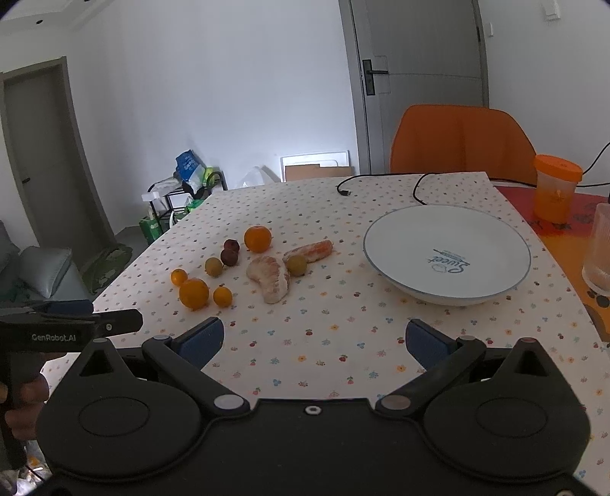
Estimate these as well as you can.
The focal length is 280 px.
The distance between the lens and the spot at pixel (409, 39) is 127.3 cm.
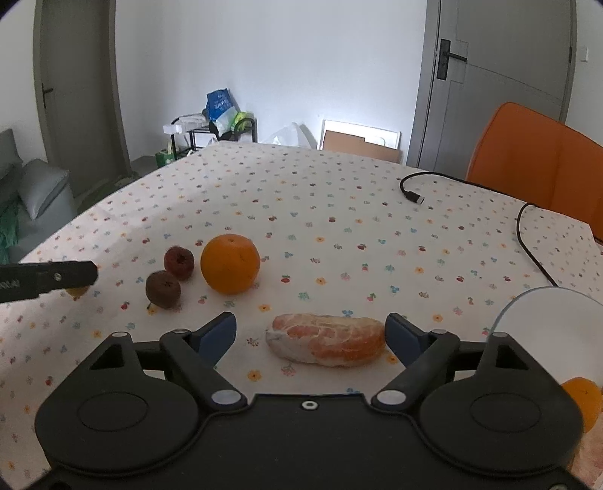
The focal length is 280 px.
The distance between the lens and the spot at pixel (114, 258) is 21.4 cm.
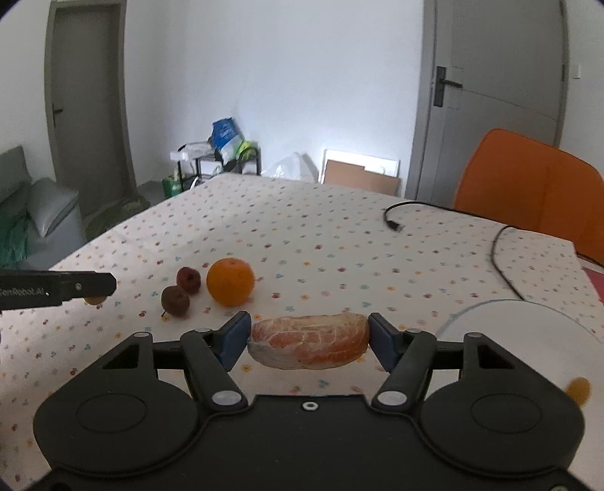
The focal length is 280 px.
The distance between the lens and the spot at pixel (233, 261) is 23.3 cm.
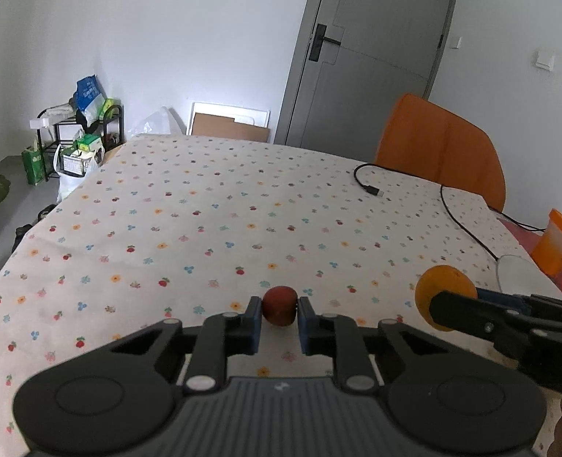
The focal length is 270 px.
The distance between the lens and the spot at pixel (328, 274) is 21.7 cm.
